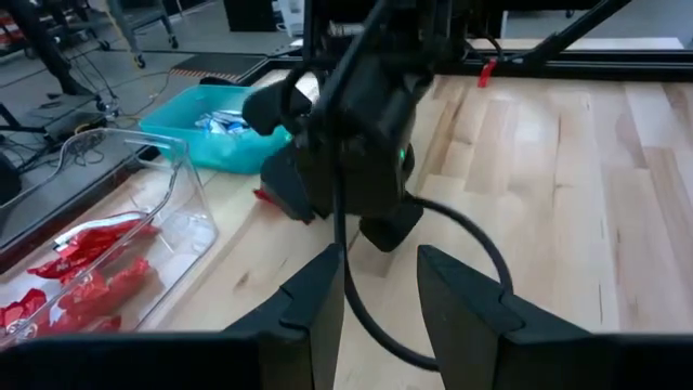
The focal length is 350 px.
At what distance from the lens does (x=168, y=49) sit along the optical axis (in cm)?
405.2

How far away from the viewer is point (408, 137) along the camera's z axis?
19.3 centimetres

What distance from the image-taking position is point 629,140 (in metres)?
0.411

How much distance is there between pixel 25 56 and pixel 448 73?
5.471 m

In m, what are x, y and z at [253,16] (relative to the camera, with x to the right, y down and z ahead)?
(-1.112, -2.107, 4.053)

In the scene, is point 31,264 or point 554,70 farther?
point 554,70

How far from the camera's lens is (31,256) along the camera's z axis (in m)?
0.397

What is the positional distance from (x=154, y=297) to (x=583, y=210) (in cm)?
42.1

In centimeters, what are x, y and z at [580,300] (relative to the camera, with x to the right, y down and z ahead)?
(18.0, 8.0, 27.1)

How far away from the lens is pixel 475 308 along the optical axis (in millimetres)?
67

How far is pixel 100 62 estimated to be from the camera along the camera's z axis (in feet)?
12.796

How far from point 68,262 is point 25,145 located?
316.0cm

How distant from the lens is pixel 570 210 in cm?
34.1

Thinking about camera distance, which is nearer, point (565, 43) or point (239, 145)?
point (239, 145)

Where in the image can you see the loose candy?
[269,197]

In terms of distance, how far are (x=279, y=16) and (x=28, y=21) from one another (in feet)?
7.271

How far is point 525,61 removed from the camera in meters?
0.555

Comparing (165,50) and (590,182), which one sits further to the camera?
(165,50)
